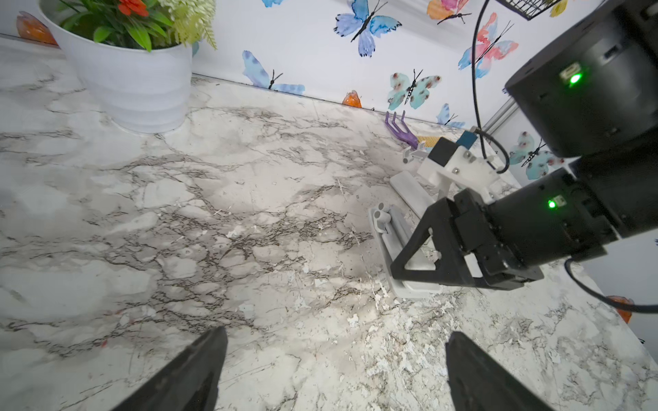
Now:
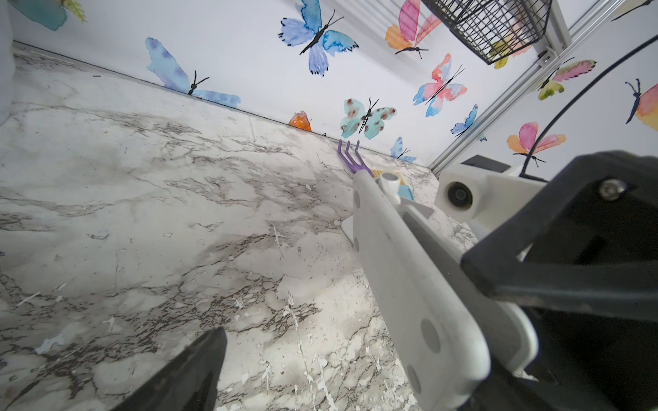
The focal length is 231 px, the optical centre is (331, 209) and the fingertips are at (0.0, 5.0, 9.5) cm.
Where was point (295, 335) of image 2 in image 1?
[358, 250]
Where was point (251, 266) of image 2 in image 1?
[325, 205]
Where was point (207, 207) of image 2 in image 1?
[293, 166]
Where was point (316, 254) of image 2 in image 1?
[370, 201]
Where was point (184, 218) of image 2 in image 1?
[281, 173]
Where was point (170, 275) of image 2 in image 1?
[279, 206]
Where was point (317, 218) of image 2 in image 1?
[370, 175]
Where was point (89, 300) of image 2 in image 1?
[242, 215]
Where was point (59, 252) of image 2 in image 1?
[224, 190]
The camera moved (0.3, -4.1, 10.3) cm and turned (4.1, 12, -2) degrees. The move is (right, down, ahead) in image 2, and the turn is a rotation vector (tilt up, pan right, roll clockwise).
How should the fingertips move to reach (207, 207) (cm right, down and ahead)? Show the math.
In image 1: (293, 166)
Lens distortion: small
Corrected for the turn = (293, 166) rotated by (-4.1, -12, 2) degrees = (243, 179)
Parallax in x = 243 - 207 = 36 px
Pixels from centre = 243 - 331 = -88 px
Depth = (focal length * move right - pixels from centre * move ahead) / parallax = (231 * 0.3 - (-88) * 10.3) / 36 = (69.3 - (-906.4)) / 36 = 975.7 / 36 = 27.1 cm
Right of the camera = (x - centre x) * depth / focal length = (207 - 331) * 27.1 / 231 = -14.5 cm
Down from the camera = (y - centre y) * depth / focal length = (207 - 209) * 27.1 / 231 = -0.2 cm
Offset = (right, down, depth) - fingertips = (-14.5, -0.2, 27.1) - (0.0, 5.0, 9.5) = (-14.5, -5.2, 17.6) cm
Between the fingers? no
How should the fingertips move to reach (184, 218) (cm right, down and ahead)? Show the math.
In image 1: (281, 173)
Lens distortion: small
Corrected for the turn = (281, 173) rotated by (-4.1, -12, 2) degrees = (229, 185)
Parallax in x = 229 - 184 = 45 px
Pixels from centre = 229 - 331 = -102 px
Depth = (focal length * move right - pixels from centre * move ahead) / parallax = (231 * 0.3 - (-102) * 10.3) / 45 = (69.3 - (-1050.6)) / 45 = 1119.9 / 45 = 24.9 cm
Right of the camera = (x - centre x) * depth / focal length = (184 - 331) * 24.9 / 231 = -15.8 cm
Down from the camera = (y - centre y) * depth / focal length = (218 - 209) * 24.9 / 231 = 1.0 cm
Offset = (right, down, depth) - fingertips = (-15.8, 1.0, 24.9) - (0.0, 5.0, 9.5) = (-15.8, -4.0, 15.4) cm
Between the fingers? no
